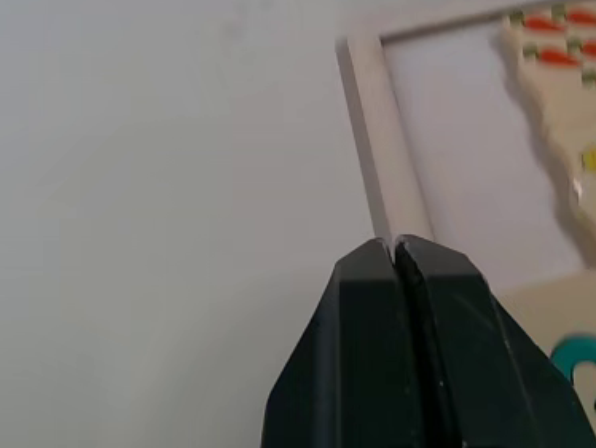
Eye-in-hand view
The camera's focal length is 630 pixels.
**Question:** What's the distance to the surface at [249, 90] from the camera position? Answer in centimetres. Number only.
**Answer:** 15.8

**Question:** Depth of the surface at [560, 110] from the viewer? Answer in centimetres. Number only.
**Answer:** 13.1

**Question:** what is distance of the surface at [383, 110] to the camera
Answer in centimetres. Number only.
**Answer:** 14.4

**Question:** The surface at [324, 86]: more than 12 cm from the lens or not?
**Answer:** Yep

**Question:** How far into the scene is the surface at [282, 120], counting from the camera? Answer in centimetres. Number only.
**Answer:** 15.0

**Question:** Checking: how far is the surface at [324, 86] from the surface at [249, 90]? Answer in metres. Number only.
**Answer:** 0.019

